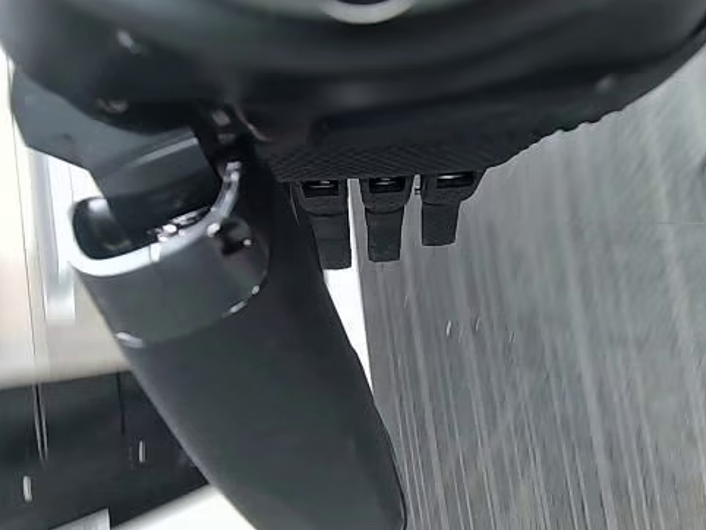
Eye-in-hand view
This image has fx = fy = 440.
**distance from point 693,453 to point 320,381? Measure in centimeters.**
Point 693,453 and point 320,381 sit about 60.8cm from each other.

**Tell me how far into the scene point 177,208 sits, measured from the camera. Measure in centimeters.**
The distance from the camera to point 177,208 is 6.3cm.

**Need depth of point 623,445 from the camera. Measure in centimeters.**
Along the camera's viewing axis, point 623,445 is 54.0cm out.

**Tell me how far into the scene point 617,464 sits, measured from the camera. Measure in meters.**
Relative to the camera, point 617,464 sits at a depth of 0.542m.

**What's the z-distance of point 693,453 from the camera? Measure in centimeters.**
In camera coordinates, point 693,453 has a depth of 50.5cm.

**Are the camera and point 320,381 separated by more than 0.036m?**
yes

